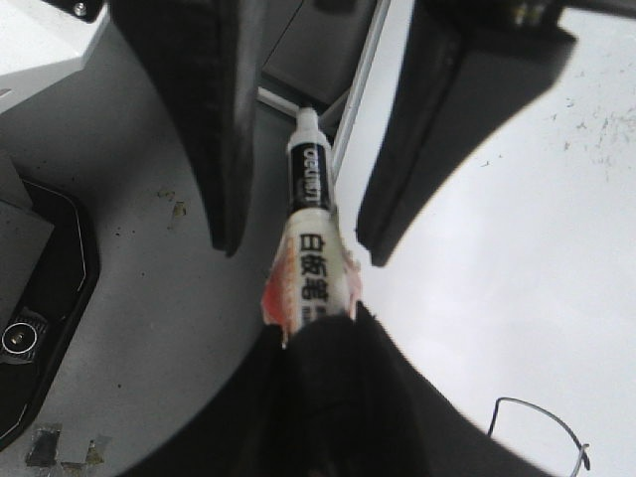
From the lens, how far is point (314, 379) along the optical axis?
9.0 centimetres

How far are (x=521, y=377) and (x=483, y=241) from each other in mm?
105

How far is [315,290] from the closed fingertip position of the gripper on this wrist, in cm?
1.7

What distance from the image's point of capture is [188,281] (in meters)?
1.085

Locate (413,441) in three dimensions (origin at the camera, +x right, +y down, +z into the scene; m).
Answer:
(0.014, 0.030, 0.068)

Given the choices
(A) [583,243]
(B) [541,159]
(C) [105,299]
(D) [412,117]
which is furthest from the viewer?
(C) [105,299]

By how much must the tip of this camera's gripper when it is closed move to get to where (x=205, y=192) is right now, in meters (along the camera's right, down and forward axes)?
(-0.030, -0.040, 0.004)

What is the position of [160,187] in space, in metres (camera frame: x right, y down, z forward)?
(-0.349, -0.090, 1.109)

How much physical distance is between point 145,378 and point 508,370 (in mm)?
855

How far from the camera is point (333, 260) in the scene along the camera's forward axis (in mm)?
126

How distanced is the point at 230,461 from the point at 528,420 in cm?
31.2

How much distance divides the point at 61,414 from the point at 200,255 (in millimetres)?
405

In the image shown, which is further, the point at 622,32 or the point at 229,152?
the point at 622,32

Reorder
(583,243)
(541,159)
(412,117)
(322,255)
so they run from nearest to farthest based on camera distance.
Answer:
(412,117), (322,255), (583,243), (541,159)

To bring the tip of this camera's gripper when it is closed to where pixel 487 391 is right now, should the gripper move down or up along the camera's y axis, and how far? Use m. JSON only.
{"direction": "down", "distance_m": 0.082}

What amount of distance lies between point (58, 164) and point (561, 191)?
39.17 inches

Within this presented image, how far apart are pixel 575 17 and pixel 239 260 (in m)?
0.856

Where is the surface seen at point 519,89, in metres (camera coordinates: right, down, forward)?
(0.039, -0.026, 0.094)

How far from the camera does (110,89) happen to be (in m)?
1.121

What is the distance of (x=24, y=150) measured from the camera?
1.023 m

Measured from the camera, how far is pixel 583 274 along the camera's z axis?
0.338 meters

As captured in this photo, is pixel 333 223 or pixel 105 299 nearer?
pixel 333 223

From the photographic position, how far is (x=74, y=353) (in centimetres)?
97.1

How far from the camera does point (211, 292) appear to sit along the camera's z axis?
3.603 feet

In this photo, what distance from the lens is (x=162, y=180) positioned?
111.4 centimetres

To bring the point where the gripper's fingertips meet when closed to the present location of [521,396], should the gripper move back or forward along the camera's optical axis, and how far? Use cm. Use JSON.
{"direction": "forward", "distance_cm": 21.2}

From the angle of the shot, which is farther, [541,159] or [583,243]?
[541,159]
